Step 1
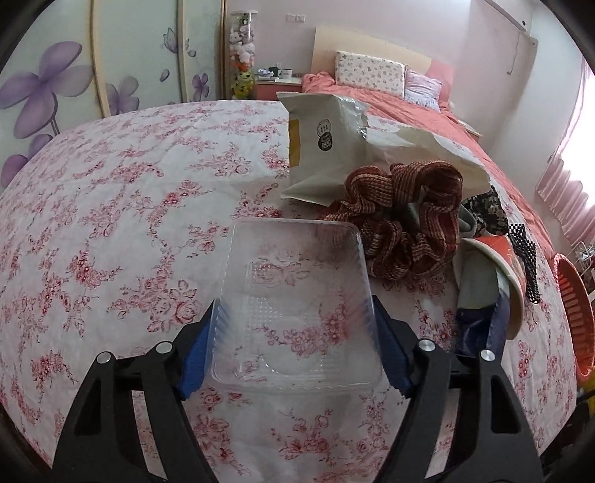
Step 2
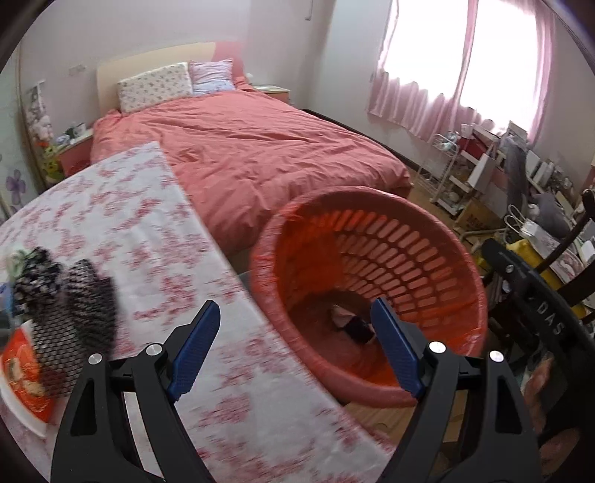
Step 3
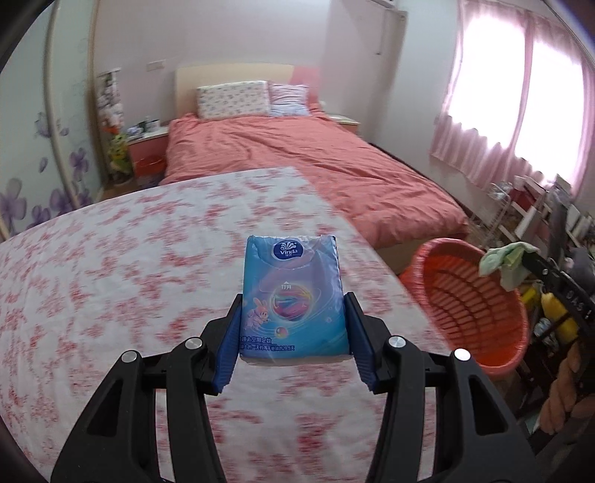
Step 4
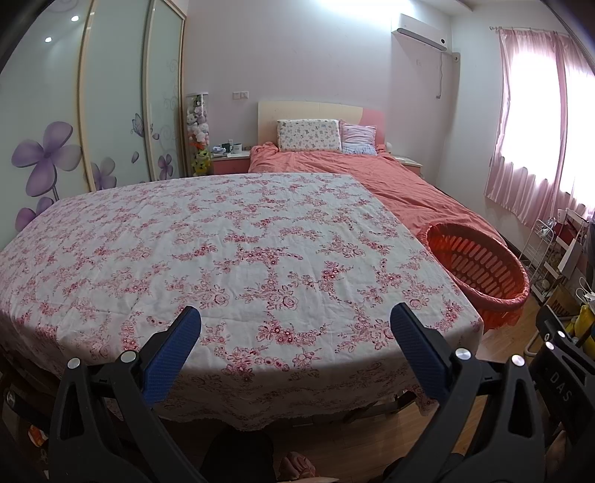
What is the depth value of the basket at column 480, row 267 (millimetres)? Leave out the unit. 442
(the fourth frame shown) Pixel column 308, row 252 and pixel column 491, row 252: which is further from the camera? pixel column 491, row 252
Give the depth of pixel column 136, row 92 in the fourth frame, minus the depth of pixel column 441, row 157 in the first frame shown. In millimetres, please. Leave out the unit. 996
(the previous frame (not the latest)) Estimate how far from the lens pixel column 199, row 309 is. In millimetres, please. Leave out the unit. 218
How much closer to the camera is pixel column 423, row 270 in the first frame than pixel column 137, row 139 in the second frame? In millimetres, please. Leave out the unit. 812
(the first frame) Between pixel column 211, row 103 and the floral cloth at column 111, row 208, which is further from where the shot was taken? pixel column 211, row 103
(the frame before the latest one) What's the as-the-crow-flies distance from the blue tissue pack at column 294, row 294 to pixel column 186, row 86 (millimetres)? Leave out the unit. 2298
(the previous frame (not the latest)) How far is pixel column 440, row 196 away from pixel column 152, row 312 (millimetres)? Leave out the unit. 1345
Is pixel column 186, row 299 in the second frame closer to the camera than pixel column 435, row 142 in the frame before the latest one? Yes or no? Yes.
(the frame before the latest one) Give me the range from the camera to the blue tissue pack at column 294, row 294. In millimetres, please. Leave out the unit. 108
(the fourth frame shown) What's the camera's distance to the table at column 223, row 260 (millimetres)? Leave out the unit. 300
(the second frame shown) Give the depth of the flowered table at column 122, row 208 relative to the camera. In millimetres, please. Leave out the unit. 220
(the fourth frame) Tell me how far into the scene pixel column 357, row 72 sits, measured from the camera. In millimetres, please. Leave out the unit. 2068
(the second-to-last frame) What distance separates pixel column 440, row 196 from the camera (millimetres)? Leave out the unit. 1084
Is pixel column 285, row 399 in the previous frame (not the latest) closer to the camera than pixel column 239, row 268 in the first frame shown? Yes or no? No.
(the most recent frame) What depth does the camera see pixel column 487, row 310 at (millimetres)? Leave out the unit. 252
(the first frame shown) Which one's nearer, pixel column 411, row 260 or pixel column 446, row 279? pixel column 411, row 260
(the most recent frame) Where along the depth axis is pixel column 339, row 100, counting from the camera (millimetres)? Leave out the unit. 2250
